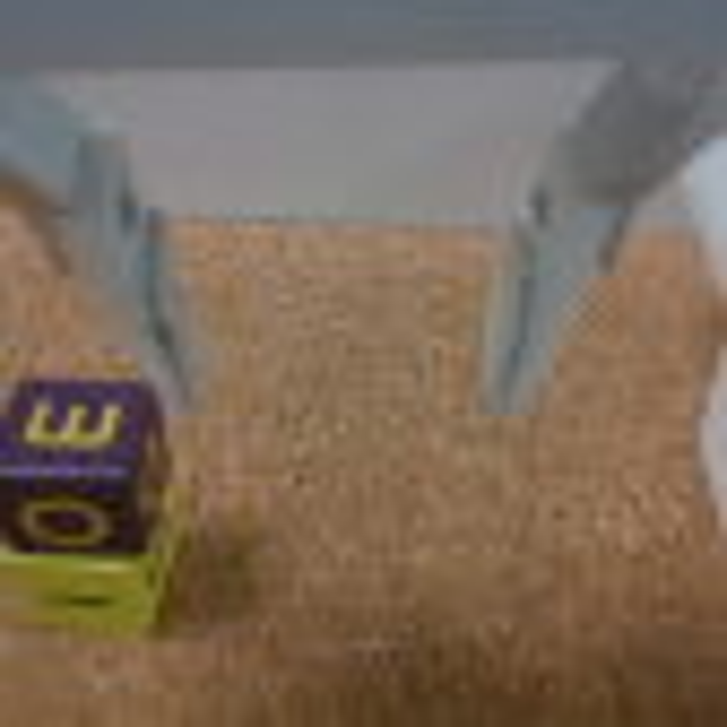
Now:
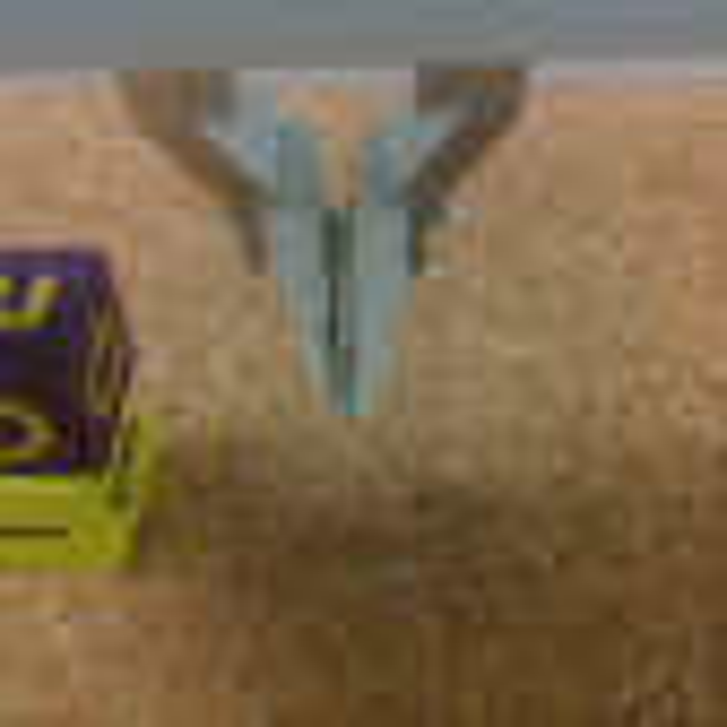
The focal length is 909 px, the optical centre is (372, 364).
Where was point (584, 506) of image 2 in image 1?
[523, 595]
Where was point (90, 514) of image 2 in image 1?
[130, 588]
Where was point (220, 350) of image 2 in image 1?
[233, 450]
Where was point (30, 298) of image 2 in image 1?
[99, 423]
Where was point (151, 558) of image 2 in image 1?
[172, 624]
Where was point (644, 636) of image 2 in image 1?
[563, 704]
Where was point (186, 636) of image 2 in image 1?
[198, 689]
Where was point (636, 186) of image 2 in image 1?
[582, 323]
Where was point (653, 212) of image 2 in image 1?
[594, 346]
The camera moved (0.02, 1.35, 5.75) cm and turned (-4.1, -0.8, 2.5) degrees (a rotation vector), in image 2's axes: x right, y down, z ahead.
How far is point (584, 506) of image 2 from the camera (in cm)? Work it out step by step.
Match in image 1: (523, 595)
Lens distortion: small
With the camera's turn undone = (523, 595) rotated by (4.1, 0.8, -2.5) degrees = (542, 520)
Shift in x = 542 - 584 = -42 px
Pixels from centre = 542 - 372 = 170 px
Depth = (focal length × move right - pixels from centre × move ahead) / shift = (909 × 0.02 - 170 × 5.75) / (-42) = (18.18 - 977.5) / (-42) = -959.32 / (-42) = 22.8 cm
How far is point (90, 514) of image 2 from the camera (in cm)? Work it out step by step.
Match in image 1: (130, 588)
Lens distortion: small
With the camera's turn undone = (130, 588) rotated by (4.1, 0.8, -2.5) degrees = (156, 529)
Shift in x = 156 - 90 = 66 px
Pixels from centre = 156 - 372 = -216 px
Depth = (focal length × move right - pixels from centre × move ahead) / shift = (909 × 0.02 - (-216) × 5.75) / 66 = (18.18 - (-1242)) / 66 = 1260.18 / 66 = 19.1 cm
